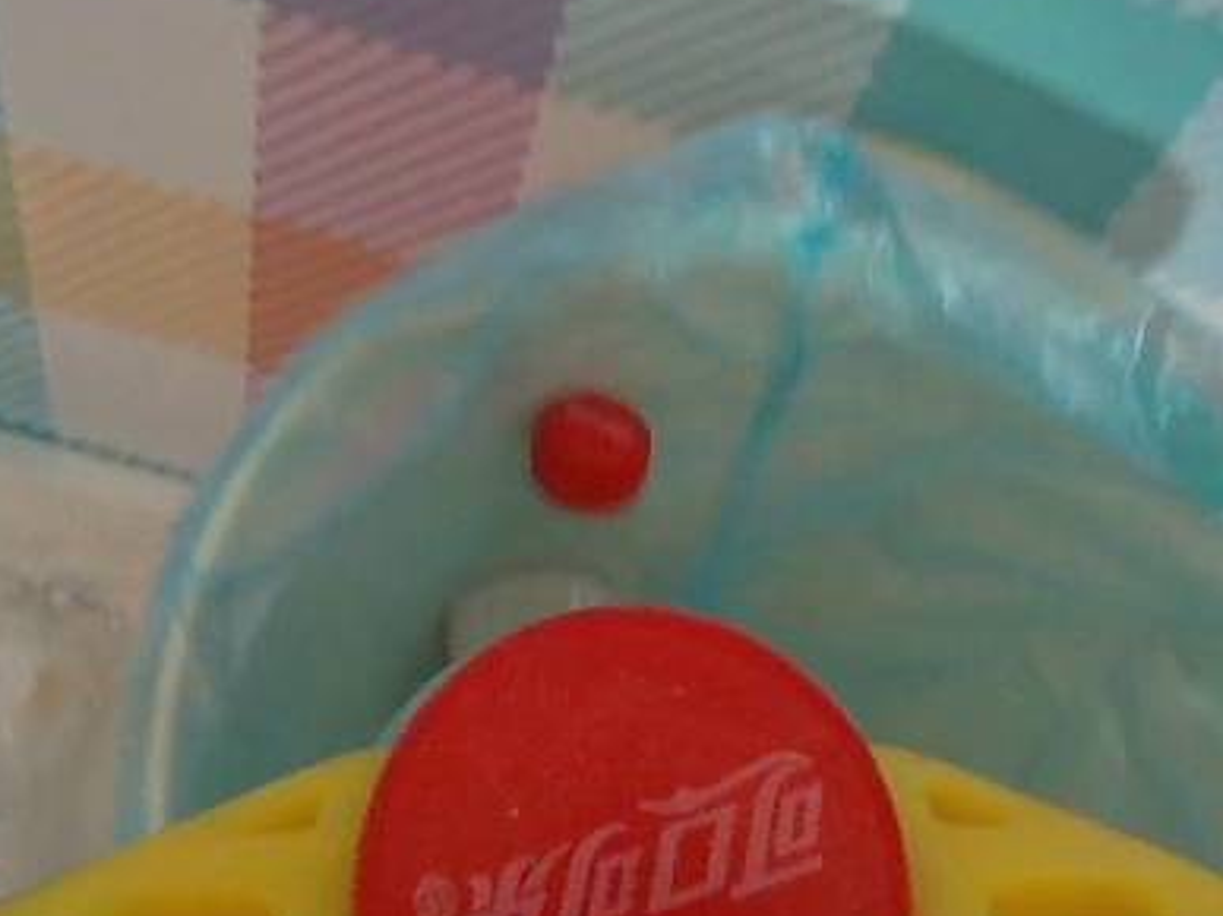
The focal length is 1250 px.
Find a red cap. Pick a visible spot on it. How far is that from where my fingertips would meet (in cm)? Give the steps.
Where the fingertips would meet: pixel (624, 826), depth ≈ 9.3 cm
Red cap: pixel (630, 873), depth ≈ 6.1 cm
Forward = object depth - fingertip depth = 6.1 - 9.3 = -3.2 cm
Right of the fingertips ≈ 0.0 cm
Down from the fingertips ≈ -1.0 cm
Total distance = sqrt(forward^2 + right^2 + down^2) = sqrt((-3.2)^2 + 0.0^2 + (-1.0)^2) = 3.4 cm
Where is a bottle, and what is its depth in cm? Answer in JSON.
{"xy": [4, 810], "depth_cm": 40.3}
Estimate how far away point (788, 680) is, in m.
0.07
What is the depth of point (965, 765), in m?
0.38
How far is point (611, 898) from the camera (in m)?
0.06
